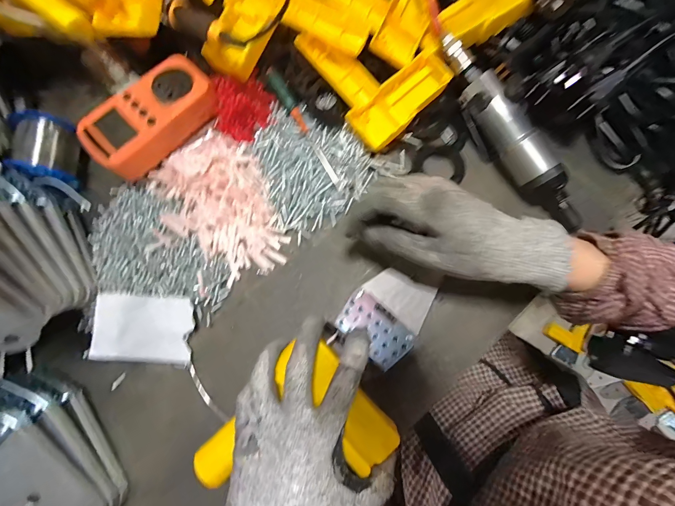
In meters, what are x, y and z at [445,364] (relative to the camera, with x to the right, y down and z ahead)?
(0.104, 0.107, 0.291)

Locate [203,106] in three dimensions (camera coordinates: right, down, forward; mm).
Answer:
(-136, -148, 308)

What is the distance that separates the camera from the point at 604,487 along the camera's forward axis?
191mm

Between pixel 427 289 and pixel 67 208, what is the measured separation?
0.38 meters

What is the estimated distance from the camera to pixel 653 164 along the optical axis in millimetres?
324

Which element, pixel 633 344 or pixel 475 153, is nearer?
pixel 633 344

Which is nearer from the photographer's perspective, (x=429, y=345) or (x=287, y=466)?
(x=287, y=466)

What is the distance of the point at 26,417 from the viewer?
0.22 metres

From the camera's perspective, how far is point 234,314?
306 mm

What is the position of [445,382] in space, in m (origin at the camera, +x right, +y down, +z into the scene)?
(0.102, 0.122, 0.287)

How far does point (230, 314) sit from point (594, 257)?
31.6cm

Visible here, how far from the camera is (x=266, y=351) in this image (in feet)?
0.82

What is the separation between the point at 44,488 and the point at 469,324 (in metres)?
0.37

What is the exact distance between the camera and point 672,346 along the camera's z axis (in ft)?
0.81

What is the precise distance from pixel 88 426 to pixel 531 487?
37.2cm

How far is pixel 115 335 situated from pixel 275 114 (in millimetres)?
276

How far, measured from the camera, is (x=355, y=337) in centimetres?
23.3

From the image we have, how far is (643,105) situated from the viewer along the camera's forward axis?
0.988 feet

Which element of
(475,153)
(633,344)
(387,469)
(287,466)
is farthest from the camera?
(475,153)

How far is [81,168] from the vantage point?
33.1 centimetres

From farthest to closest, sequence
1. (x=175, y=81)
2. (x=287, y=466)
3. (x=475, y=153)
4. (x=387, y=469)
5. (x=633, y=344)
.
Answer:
(x=475, y=153), (x=175, y=81), (x=633, y=344), (x=387, y=469), (x=287, y=466)

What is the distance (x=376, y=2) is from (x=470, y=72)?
4.92 inches

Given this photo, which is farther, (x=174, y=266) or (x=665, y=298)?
(x=174, y=266)
